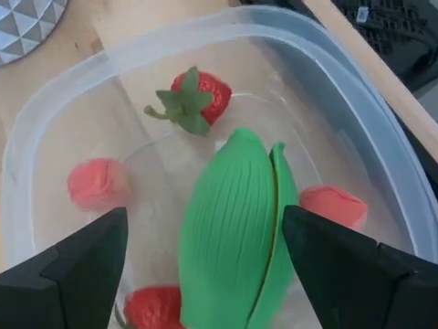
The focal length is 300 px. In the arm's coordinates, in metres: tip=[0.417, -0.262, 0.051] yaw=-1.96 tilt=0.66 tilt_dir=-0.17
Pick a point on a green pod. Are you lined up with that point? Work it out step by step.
Green pod: at (236, 228)
Where the gripper would land if lowered vertically: (207, 219)
Offset right in the image ≈ 0.011 m
Offset up in the image ≈ -0.004 m
Image right, in the arm's axes = (cos(yaw), sin(yaw)) = (cos(-1.96), sin(-1.96)) = (-0.379, -0.925)
Image up, in the arm's axes = (-sin(yaw), cos(yaw)) = (0.925, -0.379)
Move = offset right × image right + offset up × image up = 0.011 × (-0.379, -0.925) + (-0.004) × (0.925, -0.379) = (-0.008, -0.009) m
New position = tip + move = (0.417, -0.262) + (-0.008, -0.009) = (0.409, -0.271) m
Distance to move = √((-0.008)² + (-0.009)²) = 0.012 m
Lined up (within 0.02 m)? 0.012 < 0.02, so yes
